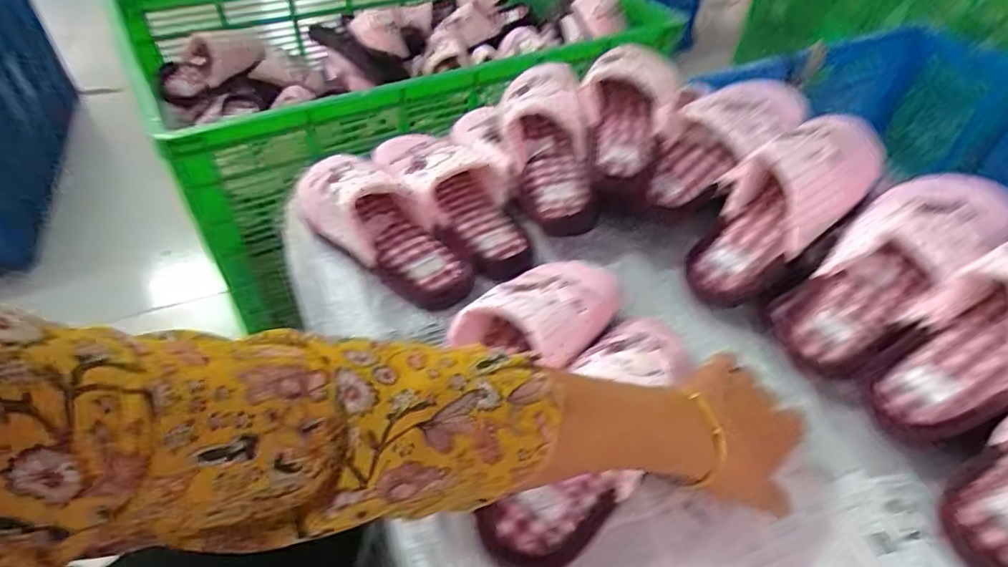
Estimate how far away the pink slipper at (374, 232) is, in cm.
60.9
